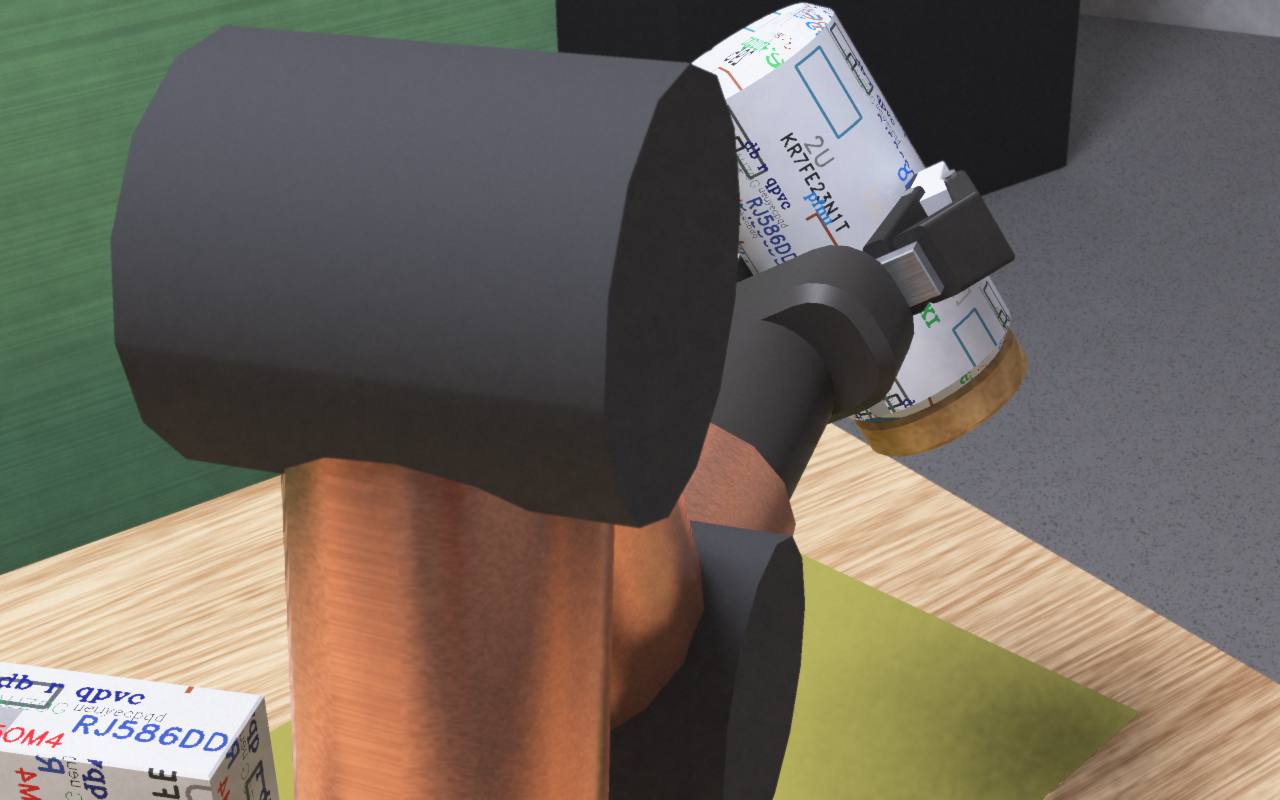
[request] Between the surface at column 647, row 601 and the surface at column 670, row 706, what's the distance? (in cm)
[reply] 4.3 cm
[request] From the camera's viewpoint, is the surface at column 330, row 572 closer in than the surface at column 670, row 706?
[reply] Yes
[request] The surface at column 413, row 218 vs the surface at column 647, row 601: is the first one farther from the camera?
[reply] No
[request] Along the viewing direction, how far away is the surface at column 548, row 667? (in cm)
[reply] 33.5 cm
